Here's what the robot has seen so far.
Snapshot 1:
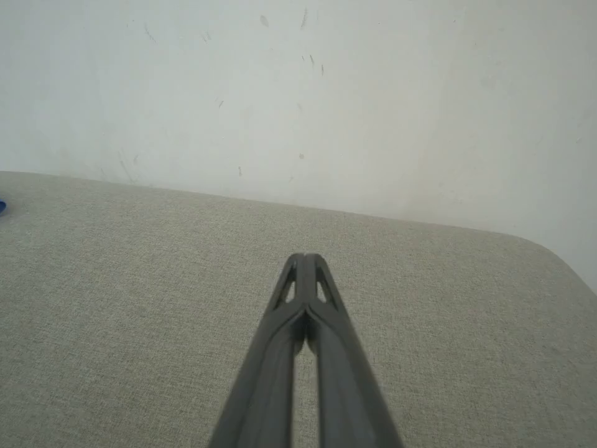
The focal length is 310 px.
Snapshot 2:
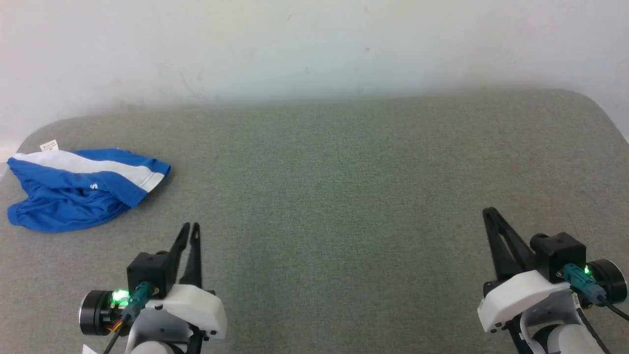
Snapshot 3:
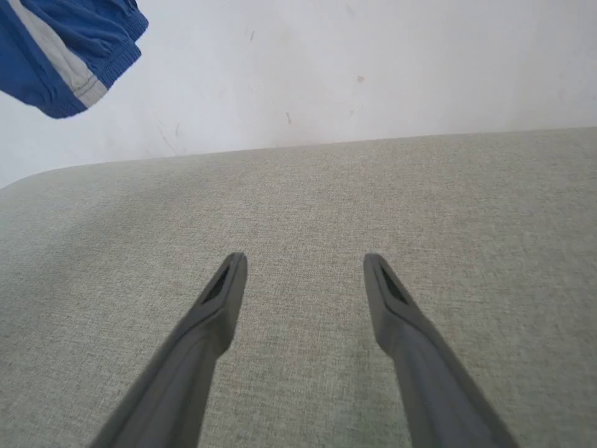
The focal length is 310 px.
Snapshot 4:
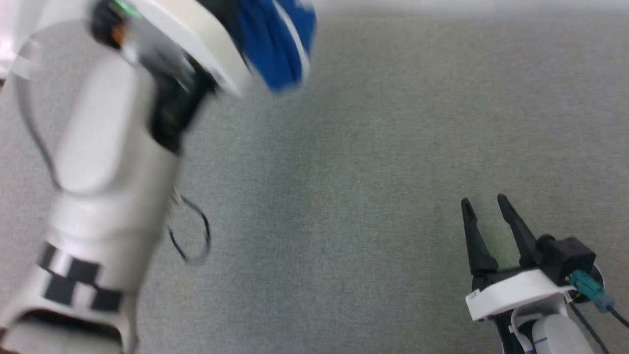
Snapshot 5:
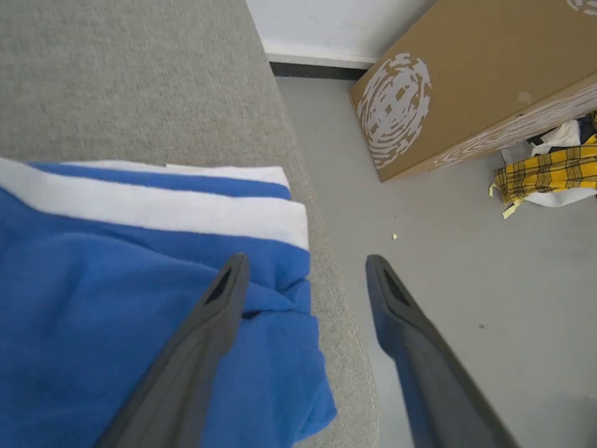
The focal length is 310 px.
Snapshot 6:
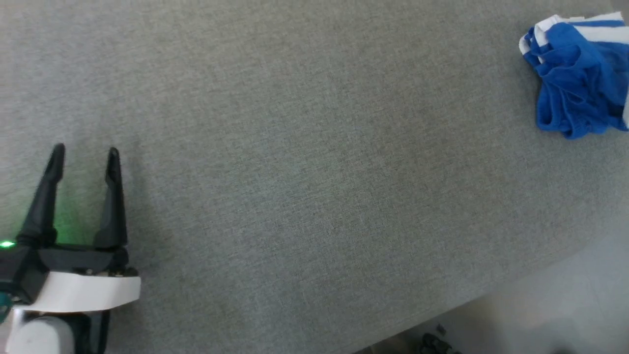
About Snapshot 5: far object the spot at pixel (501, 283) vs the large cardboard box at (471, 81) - the spot at pixel (501, 283)
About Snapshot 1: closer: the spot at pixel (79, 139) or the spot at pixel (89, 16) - the spot at pixel (89, 16)
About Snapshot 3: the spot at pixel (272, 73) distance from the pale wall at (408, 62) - 20.4 centimeters
